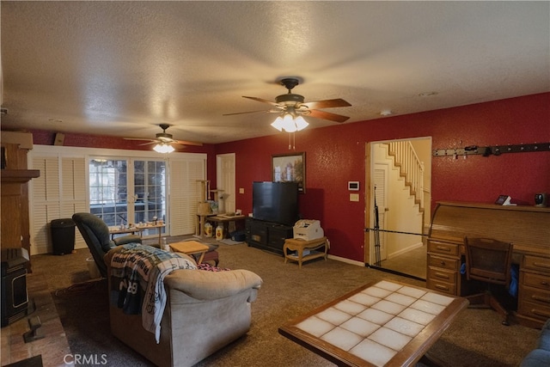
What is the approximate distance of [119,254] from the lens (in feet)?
8.36

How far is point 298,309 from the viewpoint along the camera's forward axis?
3.28 meters

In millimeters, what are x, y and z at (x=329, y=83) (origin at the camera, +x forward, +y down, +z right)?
(2854, -964, 528)

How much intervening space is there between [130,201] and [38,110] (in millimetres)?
3172

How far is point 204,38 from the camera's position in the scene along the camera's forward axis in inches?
74.7

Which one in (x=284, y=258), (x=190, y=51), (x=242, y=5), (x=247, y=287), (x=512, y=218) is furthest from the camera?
(x=284, y=258)

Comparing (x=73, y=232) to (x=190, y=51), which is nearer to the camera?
(x=190, y=51)

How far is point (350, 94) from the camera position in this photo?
3.21m

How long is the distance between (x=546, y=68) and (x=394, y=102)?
55.2 inches

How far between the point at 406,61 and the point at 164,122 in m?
3.80

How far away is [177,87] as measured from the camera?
9.64 ft

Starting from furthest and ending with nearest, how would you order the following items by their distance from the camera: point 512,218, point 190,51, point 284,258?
point 284,258
point 512,218
point 190,51

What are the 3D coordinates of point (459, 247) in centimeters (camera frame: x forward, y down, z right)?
(337, 73, 211)

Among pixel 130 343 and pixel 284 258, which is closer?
pixel 130 343

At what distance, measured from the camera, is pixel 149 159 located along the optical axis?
23.1ft

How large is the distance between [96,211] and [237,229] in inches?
122

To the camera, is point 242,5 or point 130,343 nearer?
point 242,5

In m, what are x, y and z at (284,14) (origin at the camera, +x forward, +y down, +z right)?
(1.61, -0.92, 0.05)

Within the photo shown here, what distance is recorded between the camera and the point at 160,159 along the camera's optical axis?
7.17 meters

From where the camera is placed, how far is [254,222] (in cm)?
616

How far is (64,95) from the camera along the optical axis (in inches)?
126

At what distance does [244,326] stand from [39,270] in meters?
3.90

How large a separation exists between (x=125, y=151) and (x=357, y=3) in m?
6.37
